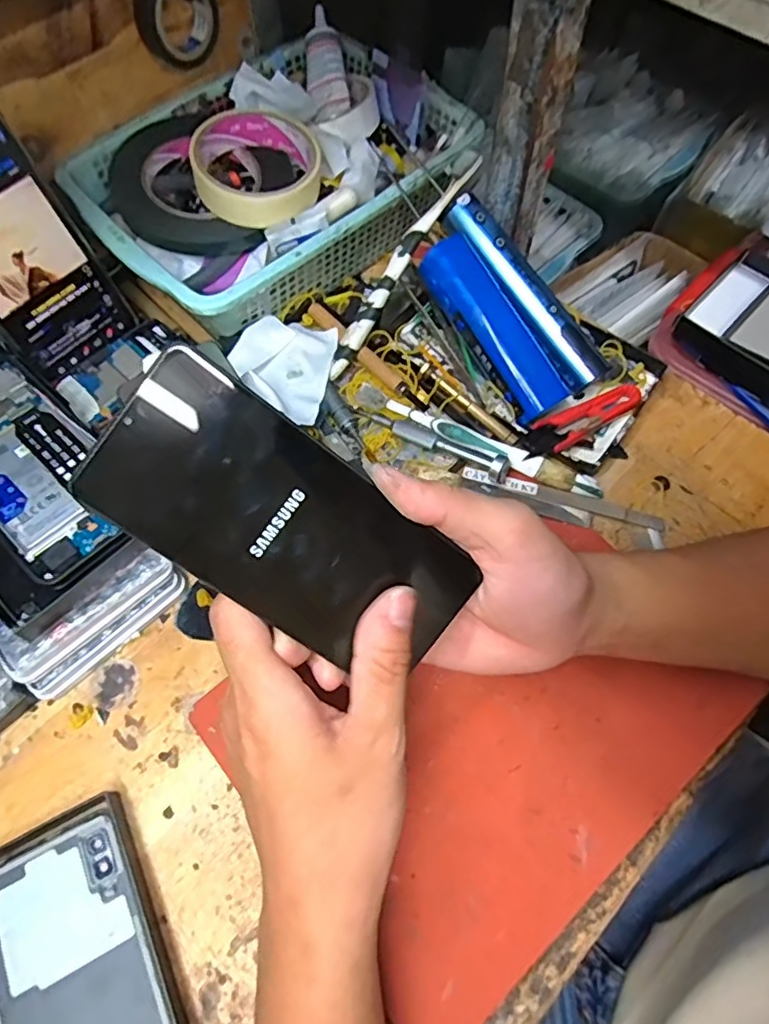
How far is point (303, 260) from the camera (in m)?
0.413
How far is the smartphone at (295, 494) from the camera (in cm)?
24.4
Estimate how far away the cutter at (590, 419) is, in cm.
39.4
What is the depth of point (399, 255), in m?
0.396
